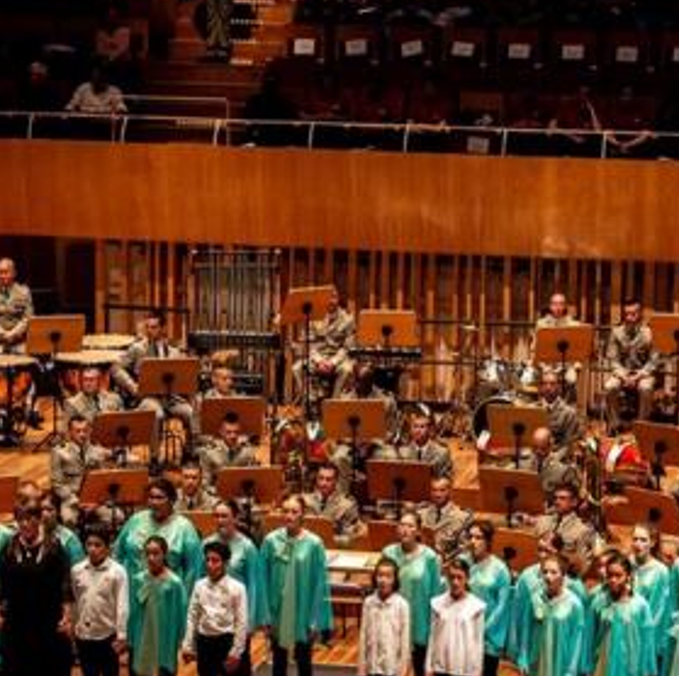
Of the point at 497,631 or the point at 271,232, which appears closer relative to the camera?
the point at 497,631

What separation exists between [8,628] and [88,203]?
23.8 ft

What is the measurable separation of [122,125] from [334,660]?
265 inches

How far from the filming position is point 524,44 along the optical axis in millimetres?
20889

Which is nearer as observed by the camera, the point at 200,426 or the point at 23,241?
the point at 200,426

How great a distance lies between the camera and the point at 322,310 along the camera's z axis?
17829mm

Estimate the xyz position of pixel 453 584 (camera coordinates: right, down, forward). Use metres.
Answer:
(0.55, 1.18, 13.42)

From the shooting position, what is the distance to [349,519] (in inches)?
608

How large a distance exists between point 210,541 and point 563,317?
4233 millimetres

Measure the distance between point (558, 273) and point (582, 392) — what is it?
5.09ft

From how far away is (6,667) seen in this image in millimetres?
13965

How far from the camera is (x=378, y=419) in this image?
15.4 metres

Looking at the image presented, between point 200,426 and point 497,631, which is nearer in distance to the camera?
point 497,631

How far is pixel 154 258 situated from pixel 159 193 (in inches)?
20.0

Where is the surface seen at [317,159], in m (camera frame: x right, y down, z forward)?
(-0.16, -1.29, 20.13)

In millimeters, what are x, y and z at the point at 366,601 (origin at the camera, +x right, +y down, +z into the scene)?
(130, 1278, 13544)

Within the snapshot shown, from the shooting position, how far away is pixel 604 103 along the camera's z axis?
20.3 meters

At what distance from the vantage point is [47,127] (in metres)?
20.8

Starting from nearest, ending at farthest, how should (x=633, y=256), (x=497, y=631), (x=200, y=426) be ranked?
(x=497, y=631), (x=200, y=426), (x=633, y=256)

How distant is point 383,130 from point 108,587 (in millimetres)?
7065

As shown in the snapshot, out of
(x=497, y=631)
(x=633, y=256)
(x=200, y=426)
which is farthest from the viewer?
(x=633, y=256)

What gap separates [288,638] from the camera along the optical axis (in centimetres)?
1400

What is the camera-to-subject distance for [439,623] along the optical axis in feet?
44.2
